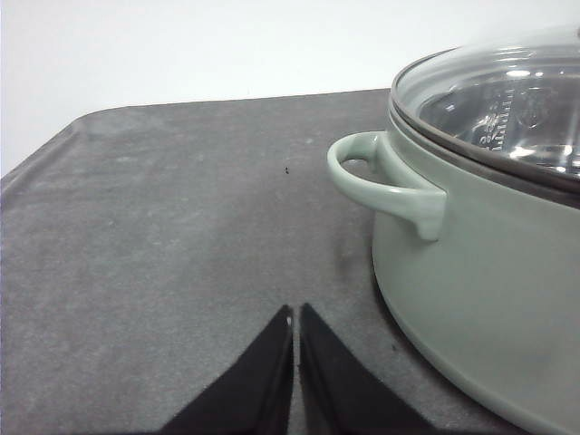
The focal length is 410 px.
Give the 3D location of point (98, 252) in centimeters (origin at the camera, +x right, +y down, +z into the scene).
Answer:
(-18.0, 3.2, 36.7)

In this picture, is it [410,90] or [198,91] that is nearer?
[410,90]

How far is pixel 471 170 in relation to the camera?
0.157 m

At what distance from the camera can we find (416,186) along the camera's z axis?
180 millimetres

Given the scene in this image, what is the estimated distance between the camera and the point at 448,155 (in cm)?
16.5

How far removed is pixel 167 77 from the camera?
70.2cm

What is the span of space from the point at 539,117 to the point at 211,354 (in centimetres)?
28.9

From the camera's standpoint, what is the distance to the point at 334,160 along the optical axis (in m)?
0.199

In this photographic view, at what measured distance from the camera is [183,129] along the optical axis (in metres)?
0.624

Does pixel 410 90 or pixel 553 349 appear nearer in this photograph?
pixel 553 349

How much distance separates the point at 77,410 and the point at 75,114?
24.95 inches

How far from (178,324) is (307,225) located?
0.483 ft

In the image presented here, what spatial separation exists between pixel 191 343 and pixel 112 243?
156 mm

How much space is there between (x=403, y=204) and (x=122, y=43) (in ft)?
2.168

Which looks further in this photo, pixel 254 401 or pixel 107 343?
pixel 107 343

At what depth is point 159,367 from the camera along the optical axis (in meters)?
0.260

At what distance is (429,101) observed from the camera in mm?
264

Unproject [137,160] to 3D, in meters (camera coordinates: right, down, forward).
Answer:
(-0.212, -0.072, 0.533)

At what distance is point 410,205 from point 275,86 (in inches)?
23.36

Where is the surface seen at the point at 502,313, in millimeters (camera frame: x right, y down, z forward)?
(80, 39, 165)

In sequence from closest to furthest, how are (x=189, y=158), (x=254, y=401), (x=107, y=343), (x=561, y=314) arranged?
1. (x=254, y=401)
2. (x=561, y=314)
3. (x=107, y=343)
4. (x=189, y=158)

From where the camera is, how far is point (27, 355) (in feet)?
0.898

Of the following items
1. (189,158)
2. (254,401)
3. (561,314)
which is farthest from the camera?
(189,158)
